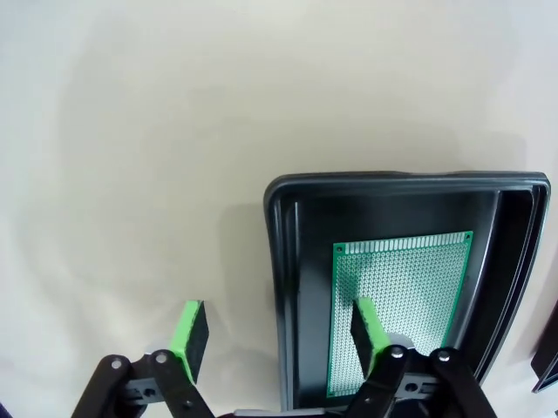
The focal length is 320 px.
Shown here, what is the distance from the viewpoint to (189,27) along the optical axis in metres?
0.112

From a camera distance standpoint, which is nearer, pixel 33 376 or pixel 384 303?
pixel 384 303

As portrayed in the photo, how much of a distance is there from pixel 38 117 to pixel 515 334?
1.152ft

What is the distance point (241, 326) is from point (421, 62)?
16.3 cm

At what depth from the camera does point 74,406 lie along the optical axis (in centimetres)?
20.0

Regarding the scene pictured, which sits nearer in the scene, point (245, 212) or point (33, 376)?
point (245, 212)

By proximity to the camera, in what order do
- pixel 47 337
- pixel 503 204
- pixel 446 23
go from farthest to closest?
pixel 47 337 → pixel 503 204 → pixel 446 23

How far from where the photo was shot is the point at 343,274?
153mm

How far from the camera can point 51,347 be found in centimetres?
17.3

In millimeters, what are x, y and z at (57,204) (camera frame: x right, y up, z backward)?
(-116, 5, -136)

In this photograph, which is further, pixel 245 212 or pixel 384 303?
pixel 384 303

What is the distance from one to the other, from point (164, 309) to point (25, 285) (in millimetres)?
103

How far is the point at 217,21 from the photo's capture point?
11.2 centimetres

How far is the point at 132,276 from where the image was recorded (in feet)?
0.498

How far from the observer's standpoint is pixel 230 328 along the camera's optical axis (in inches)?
6.51

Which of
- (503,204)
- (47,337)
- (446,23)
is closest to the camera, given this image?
(446,23)

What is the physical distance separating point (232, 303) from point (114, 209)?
0.077 metres

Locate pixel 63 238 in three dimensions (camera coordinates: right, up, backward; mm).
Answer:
(-118, -14, -143)

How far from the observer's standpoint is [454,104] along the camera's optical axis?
12.6cm

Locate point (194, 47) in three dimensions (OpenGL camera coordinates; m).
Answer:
(-0.035, 0.069, -0.115)

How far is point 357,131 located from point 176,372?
119 millimetres

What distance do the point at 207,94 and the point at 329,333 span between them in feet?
0.455

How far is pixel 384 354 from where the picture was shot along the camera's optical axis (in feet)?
0.323
